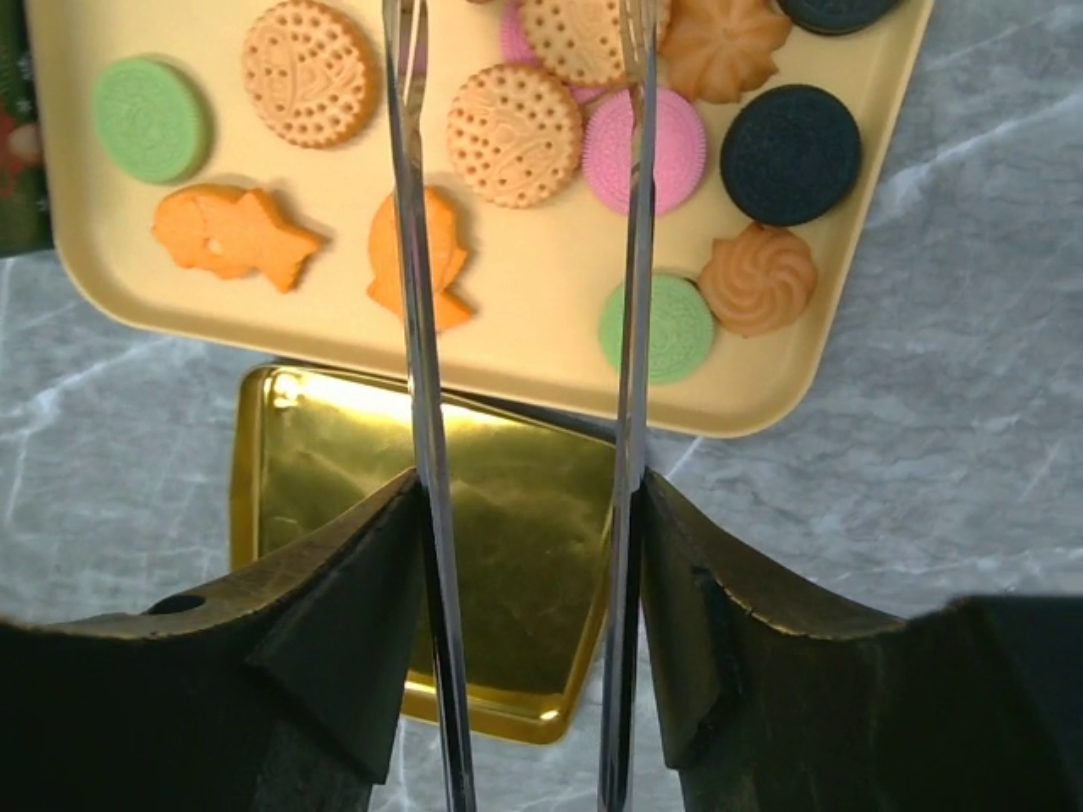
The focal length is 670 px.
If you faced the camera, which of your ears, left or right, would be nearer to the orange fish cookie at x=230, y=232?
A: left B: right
B
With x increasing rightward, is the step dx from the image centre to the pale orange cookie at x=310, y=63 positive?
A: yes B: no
B
